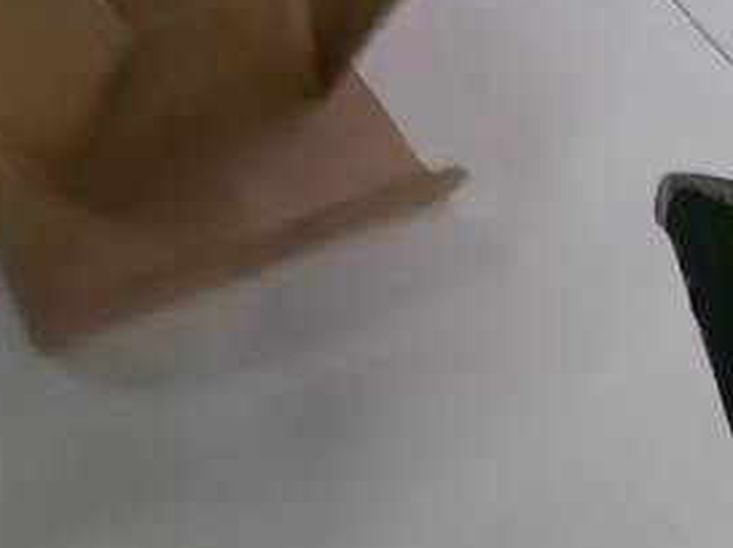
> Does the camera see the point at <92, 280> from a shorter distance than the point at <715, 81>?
Yep.
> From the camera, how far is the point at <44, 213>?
About 18.6 centimetres.
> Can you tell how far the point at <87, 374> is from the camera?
The point at <87, 374> sits about 17.3 centimetres away.
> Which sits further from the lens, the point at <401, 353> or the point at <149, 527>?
The point at <401, 353> is further.
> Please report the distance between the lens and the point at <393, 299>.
It's roughly 20.9 centimetres from the lens.
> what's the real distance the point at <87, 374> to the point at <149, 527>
That's roughly 2.7 centimetres.
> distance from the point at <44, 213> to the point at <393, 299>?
Around 6.9 centimetres, point to point.
